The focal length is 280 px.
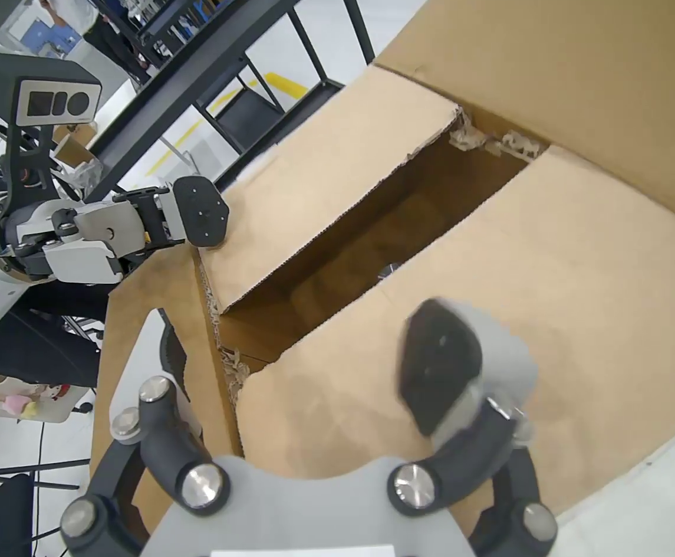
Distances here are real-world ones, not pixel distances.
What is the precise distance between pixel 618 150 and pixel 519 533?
6.32 inches

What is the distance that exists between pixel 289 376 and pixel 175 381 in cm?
8.1

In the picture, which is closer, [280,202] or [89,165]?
[280,202]

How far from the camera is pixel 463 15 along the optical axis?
0.673 feet

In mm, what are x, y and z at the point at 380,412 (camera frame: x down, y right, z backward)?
(60, 19, -128)

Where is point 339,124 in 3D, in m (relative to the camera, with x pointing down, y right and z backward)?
(-0.129, 0.002, -0.236)

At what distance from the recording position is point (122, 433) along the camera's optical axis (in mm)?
67

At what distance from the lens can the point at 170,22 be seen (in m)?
1.114

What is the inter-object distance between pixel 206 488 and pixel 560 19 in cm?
27.7

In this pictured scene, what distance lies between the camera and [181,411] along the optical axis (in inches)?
2.94

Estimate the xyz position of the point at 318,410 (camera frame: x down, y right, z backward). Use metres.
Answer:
(0.065, -0.010, -0.141)

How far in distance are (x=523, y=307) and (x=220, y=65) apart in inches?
26.56

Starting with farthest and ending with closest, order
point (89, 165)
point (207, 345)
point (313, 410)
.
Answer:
point (89, 165) > point (207, 345) > point (313, 410)

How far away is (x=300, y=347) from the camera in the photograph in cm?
15.8

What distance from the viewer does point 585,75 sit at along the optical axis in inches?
5.63

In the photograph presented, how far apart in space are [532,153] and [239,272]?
0.697 feet

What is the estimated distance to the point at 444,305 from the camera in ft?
0.310

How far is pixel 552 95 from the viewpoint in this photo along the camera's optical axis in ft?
0.493

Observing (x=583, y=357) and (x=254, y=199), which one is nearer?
(x=583, y=357)

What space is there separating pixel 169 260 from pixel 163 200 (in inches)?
2.39

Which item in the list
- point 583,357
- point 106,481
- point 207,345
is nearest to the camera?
point 106,481

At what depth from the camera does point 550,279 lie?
0.396 ft

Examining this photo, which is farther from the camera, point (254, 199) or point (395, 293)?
point (254, 199)
